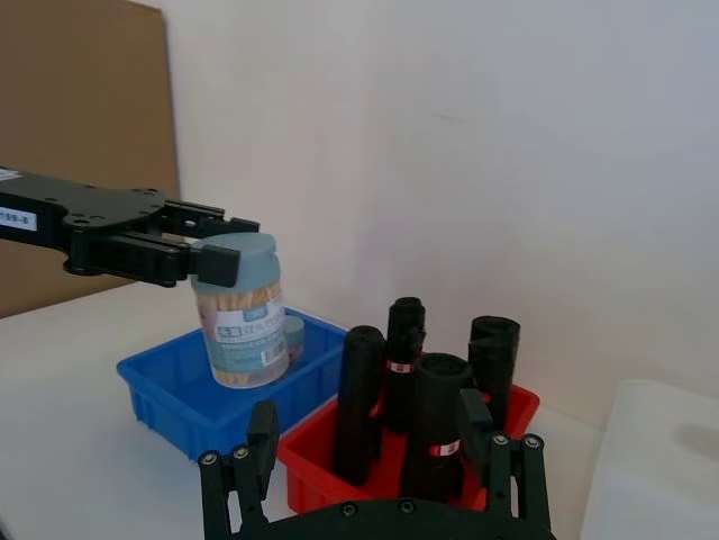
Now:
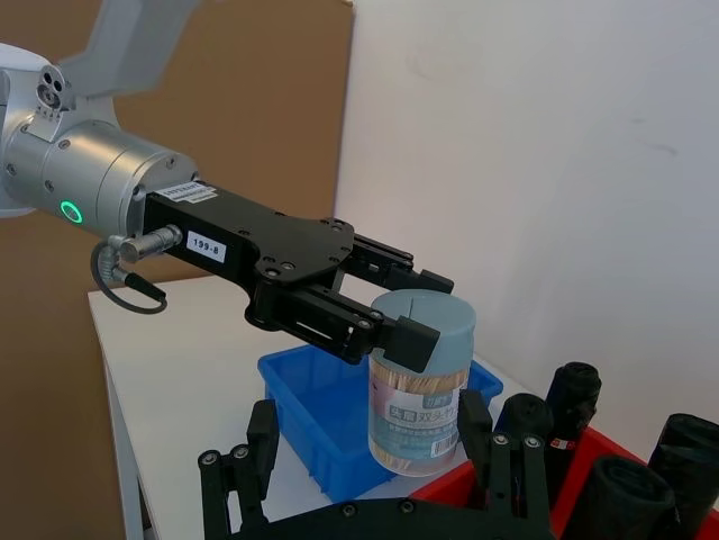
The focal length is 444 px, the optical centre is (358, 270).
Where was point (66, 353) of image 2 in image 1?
out of view
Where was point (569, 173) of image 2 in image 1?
[380, 147]
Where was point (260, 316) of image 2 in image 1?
[78, 264]
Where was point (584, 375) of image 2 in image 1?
[410, 305]
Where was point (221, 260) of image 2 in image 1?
[34, 228]
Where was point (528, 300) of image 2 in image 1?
[370, 264]
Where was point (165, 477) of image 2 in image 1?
[26, 504]
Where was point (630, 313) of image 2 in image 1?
[447, 255]
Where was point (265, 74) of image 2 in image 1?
[78, 84]
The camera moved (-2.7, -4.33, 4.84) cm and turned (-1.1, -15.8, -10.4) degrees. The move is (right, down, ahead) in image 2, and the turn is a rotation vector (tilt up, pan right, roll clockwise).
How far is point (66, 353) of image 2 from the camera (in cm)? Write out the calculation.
Same point in image 1: out of view, so can't triangulate
Depth: about 70.9 cm
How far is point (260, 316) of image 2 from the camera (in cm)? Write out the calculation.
Same point in image 1: (78, 264)
Lens distortion: small
With the camera's turn undone = (78, 264) rotated by (1.1, 15.8, 10.4) degrees = (232, 222)
Shift in y = 222 - 316 = -94 px
Pixels from centre = 222 - 270 = -48 px
Depth = (focal length * move down - pixels from centre * move ahead) / shift = (444 * (-4.33) - (-48) * 4.84) / (-94) = (-1922.52 - (-232.32)) / (-94) = -1690.2 / (-94) = 18.0 cm
